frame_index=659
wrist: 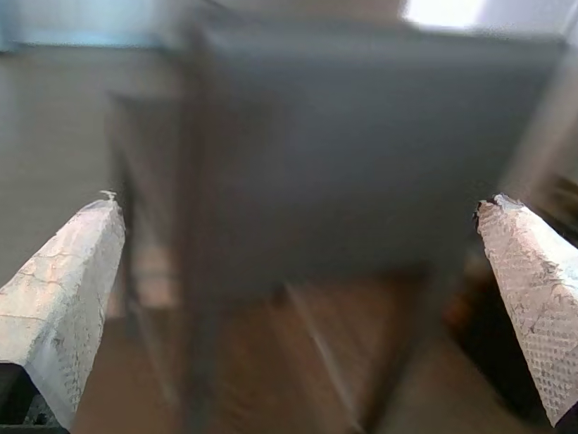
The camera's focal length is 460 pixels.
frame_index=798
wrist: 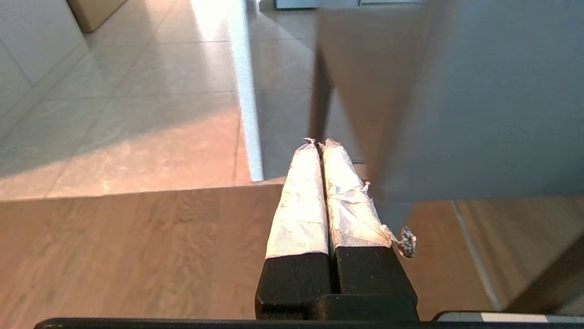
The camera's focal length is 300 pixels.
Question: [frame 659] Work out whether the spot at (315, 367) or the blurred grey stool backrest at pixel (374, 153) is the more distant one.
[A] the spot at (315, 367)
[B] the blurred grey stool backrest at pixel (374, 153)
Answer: [A] the spot at (315, 367)

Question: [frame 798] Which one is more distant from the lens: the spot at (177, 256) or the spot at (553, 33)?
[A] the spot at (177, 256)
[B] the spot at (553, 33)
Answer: [A] the spot at (177, 256)

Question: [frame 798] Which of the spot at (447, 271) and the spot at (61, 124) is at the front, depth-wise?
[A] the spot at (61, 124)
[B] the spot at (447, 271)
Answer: [B] the spot at (447, 271)

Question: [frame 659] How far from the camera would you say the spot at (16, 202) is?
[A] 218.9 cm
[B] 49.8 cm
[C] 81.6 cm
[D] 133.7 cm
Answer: [D] 133.7 cm

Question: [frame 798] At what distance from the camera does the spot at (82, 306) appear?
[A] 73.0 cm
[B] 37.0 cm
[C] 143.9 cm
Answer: [A] 73.0 cm

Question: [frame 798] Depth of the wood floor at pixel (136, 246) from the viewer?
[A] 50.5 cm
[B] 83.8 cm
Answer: [B] 83.8 cm

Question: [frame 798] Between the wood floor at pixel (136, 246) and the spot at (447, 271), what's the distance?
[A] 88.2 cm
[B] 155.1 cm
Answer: [A] 88.2 cm

